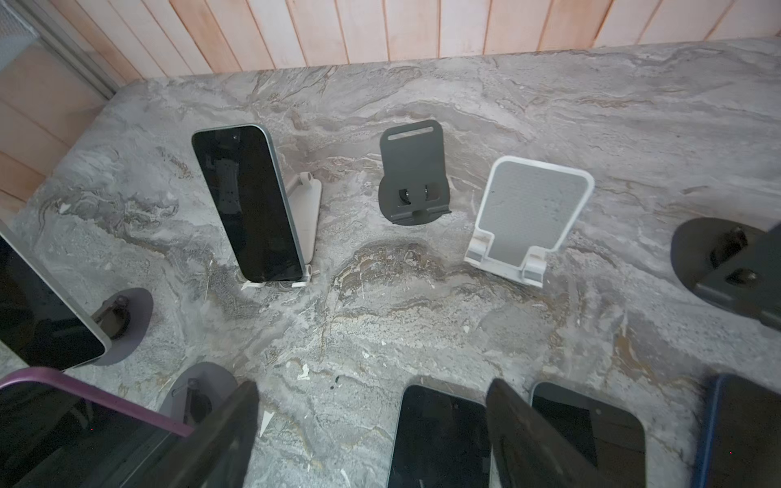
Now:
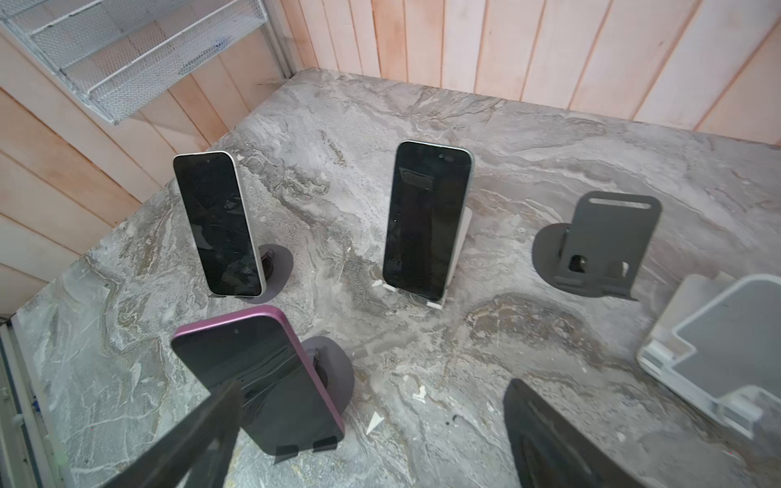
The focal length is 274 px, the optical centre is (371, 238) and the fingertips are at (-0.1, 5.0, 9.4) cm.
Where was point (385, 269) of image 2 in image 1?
[241, 268]
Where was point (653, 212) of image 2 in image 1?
[437, 132]
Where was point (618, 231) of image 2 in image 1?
[419, 157]
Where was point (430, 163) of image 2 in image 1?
[227, 147]
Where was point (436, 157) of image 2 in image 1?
[231, 139]
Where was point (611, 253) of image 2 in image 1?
[423, 178]
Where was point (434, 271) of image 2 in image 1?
[287, 252]
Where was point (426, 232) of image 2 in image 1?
[254, 216]
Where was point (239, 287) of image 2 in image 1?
[70, 355]
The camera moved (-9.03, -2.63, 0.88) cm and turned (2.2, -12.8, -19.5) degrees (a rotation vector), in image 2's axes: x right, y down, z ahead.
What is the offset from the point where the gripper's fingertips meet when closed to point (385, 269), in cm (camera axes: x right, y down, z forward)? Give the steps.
In image 1: (241, 268)
Lens distortion: small
Without the rotation = (241, 268) rotated by (-2.2, 12.8, 19.5) degrees = (305, 244)
Disparity in x = 305 − 385 = -80 px
Pixels from centre = 305 − 371 = -66 px
Depth = (focal length × move right − pixels from centre × move ahead) / disparity = (274 × (-9.03) − (-66) × 0.88) / (-80) = (-2474.22 − (-58.08)) / (-80) = -2416.14 / (-80) = 30.2 cm
Right of the camera ≈ 1.5 cm
Down from the camera ≈ 3.2 cm
Offset = (right, down, depth) − fingertips = (1.5, 3.2, 30.2) − (-0.1, 5.0, 9.4) = (1.6, -1.8, 20.8) cm
If I closed now, would that point be between the fingertips? no
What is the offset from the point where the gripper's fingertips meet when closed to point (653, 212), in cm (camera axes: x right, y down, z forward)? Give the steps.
In image 1: (437, 132)
Lens distortion: small
Without the rotation = (437, 132) rotated by (-2.2, 12.8, 19.5) degrees = (538, 175)
Disparity in x = 538 − 653 = -115 px
Pixels from centre = 538 − 371 = 167 px
Depth = (focal length × move right − pixels from centre × move ahead) / disparity = (274 × (-9.03) − 167 × 0.88) / (-115) = (-2474.22 − 146.96) / (-115) = -2621.18 / (-115) = 22.8 cm
Right of the camera ≈ 23.6 cm
Down from the camera ≈ -2.0 cm
Offset = (right, down, depth) − fingertips = (23.6, -2.0, 22.8) − (-0.1, 5.0, 9.4) = (23.7, -7.0, 13.4) cm
If I closed now, would that point be between the fingertips? no
